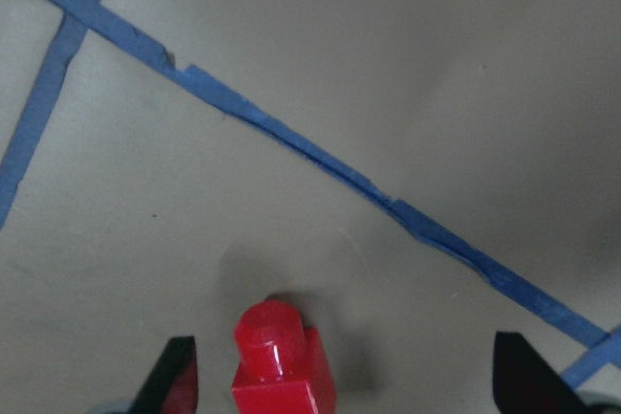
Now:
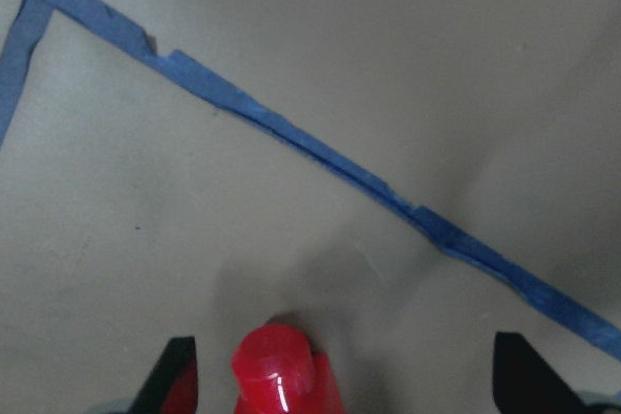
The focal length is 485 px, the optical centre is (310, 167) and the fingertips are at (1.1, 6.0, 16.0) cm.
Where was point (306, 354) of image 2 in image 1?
[298, 326]
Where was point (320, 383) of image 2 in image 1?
[310, 351]
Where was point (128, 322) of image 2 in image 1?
[143, 299]
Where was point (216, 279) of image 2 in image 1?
[221, 261]
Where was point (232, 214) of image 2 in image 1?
[236, 204]
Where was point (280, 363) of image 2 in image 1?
[276, 332]
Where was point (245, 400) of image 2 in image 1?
[245, 365]
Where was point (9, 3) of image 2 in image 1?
[51, 23]
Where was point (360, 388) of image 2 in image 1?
[346, 359]
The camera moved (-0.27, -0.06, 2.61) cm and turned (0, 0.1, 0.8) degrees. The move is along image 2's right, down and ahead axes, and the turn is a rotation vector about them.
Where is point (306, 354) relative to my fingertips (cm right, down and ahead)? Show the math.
In image 1: (298, 326)
Lens distortion: small
Without the rotation = (298, 326) rotated by (0, -0.1, -0.8) degrees = (299, 326)
Parallax in y = 326 - 354 = -28 px
Pixels from centre = 326 - 167 = 159 px
Depth = (focal length * move down - pixels from centre * move ahead) / parallax = (485 * (-0.06) - 159 * 2.61) / (-28) = (-29.1 - 414.99) / (-28) = -444.09 / (-28) = 15.9 cm
Right of the camera = (x - centre x) * depth / focal length = (306 - 310) * 15.9 / 485 = -0.1 cm
Down from the camera = (y - centre y) * depth / focal length = (354 - 167) * 15.9 / 485 = 6.1 cm
From the fingertips = (right, down, depth) - fingertips = (-0.1, 6.1, 15.9) - (1.1, 6.0, 16.0) = (-1.2, 0.1, -0.1) cm
If I closed now, would that point be between the fingertips? yes
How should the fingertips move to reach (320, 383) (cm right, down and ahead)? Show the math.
In image 1: (310, 351)
Lens distortion: small
Without the rotation = (310, 351) rotated by (0, -0.1, -0.8) degrees = (312, 351)
Parallax in y = 351 - 383 = -32 px
Pixels from centre = 351 - 167 = 184 px
Depth = (focal length * move down - pixels from centre * move ahead) / parallax = (485 * (-0.06) - 184 * 2.61) / (-32) = (-29.1 - 480.24) / (-32) = -509.34 / (-32) = 15.9 cm
Right of the camera = (x - centre x) * depth / focal length = (320 - 310) * 15.9 / 485 = 0.3 cm
Down from the camera = (y - centre y) * depth / focal length = (383 - 167) * 15.9 / 485 = 7.1 cm
From the fingertips = (right, down, depth) - fingertips = (0.3, 7.1, 15.9) - (1.1, 6.0, 16.0) = (-0.8, 1.1, -0.1) cm
If I closed now, would that point be between the fingertips? maybe
